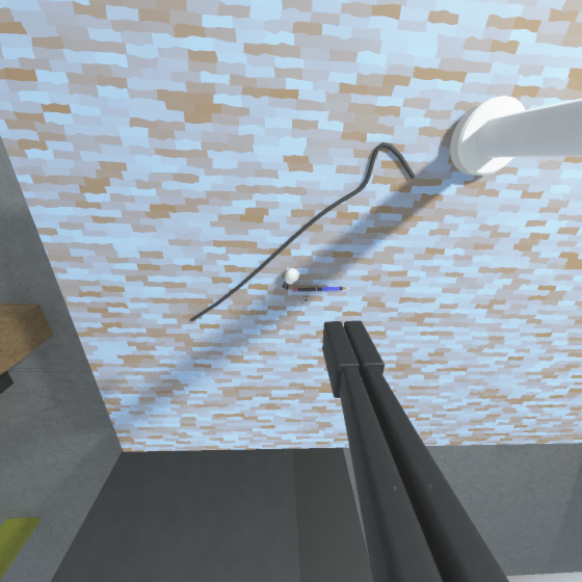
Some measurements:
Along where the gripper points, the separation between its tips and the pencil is 28 cm.
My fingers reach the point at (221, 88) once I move 10 cm left, 17 cm up and 29 cm forward.
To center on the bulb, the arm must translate left.
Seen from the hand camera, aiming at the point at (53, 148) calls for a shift up.
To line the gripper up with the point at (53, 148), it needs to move 32 cm left.
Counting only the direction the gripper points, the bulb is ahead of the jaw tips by 26 cm.
